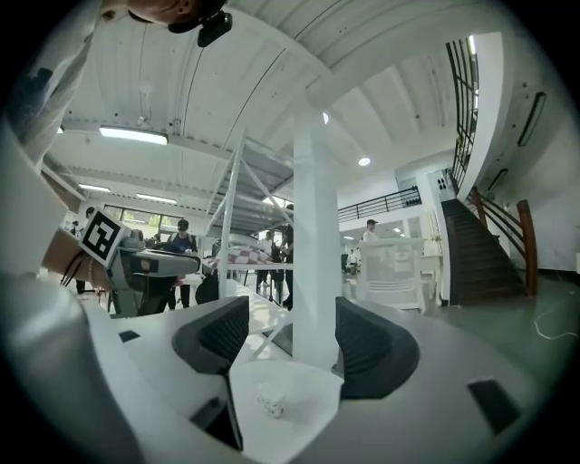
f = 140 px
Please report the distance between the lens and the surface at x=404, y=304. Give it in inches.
27.2 inches
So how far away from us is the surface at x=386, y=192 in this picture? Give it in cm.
483.8 centimetres
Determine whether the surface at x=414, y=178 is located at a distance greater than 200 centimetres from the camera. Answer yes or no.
yes
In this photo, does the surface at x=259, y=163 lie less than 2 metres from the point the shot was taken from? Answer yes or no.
yes
